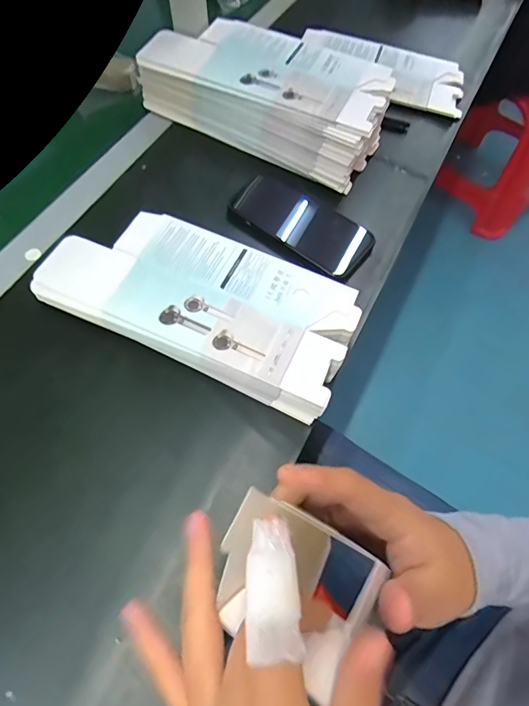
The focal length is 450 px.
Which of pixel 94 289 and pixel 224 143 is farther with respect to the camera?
pixel 224 143

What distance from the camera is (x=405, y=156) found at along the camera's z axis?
1.762ft

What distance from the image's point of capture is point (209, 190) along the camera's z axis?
523 mm

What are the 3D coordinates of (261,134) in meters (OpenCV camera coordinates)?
(-0.004, -0.242, 0.492)

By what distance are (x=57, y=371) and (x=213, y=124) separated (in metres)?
0.329

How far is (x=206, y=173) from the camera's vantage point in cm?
52.7

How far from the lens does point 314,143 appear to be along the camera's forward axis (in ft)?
1.540

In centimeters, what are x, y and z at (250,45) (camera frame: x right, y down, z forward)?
(-1.6, -34.0, 49.3)

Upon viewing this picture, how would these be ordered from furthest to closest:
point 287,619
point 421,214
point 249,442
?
point 421,214, point 249,442, point 287,619

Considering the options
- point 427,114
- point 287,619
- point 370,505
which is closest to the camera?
point 287,619

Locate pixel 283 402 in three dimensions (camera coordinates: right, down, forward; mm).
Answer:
(16, 41, 368)

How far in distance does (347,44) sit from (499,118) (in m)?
1.180

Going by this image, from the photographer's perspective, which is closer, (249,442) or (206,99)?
(249,442)

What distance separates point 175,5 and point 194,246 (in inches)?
11.97

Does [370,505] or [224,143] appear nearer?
[370,505]

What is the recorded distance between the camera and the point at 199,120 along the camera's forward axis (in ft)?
1.701

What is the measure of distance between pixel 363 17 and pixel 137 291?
72.2 cm

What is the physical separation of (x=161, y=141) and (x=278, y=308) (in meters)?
0.296

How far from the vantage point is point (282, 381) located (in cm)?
34.8

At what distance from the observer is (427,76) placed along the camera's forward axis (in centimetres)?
59.3

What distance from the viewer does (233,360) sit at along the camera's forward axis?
0.355 meters

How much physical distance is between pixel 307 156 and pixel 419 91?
8.79 inches

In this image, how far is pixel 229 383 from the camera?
1.247 feet
